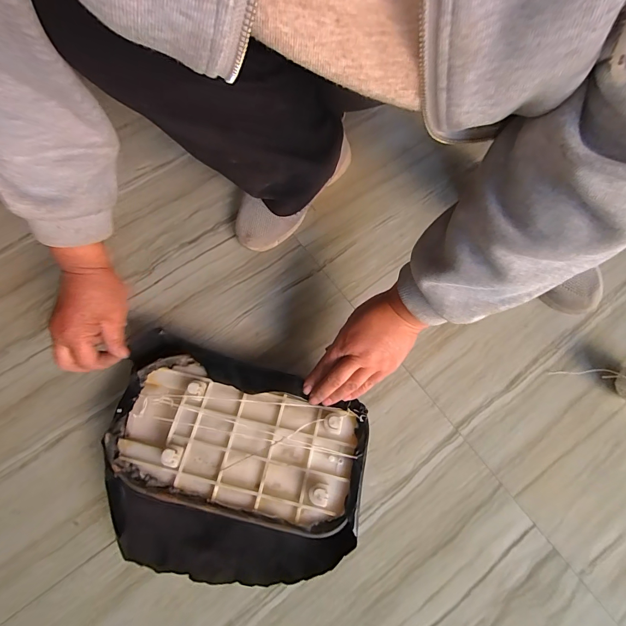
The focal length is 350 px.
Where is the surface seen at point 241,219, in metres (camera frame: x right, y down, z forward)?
(-0.107, -0.139, 0.515)

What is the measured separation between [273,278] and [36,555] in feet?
1.41

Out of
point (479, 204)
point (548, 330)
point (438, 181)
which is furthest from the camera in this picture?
point (438, 181)

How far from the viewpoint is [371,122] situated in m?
0.61

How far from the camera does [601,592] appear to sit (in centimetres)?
37.1

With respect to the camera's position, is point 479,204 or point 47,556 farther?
point 47,556

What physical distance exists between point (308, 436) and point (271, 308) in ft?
0.60

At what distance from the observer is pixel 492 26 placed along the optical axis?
149mm

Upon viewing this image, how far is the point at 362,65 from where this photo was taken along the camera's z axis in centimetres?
17.6

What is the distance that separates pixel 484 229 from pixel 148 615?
512 mm

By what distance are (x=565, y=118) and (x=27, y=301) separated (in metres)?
0.65

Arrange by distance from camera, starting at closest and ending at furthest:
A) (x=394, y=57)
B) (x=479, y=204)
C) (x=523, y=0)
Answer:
(x=523, y=0)
(x=394, y=57)
(x=479, y=204)

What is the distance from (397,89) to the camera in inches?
7.46

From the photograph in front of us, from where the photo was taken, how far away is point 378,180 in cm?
57.7

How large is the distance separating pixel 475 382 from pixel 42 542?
0.55 meters

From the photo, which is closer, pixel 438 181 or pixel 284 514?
pixel 284 514

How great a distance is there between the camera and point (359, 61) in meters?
0.17

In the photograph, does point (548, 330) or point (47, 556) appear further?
point (548, 330)

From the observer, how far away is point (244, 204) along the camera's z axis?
521 millimetres

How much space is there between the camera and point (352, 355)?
14.89 inches

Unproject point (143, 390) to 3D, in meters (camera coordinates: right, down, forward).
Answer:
(-0.204, 0.093, 0.419)

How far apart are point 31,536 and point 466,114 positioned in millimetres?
593

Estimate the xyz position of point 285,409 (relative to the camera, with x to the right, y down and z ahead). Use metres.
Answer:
(-0.033, 0.115, 0.411)
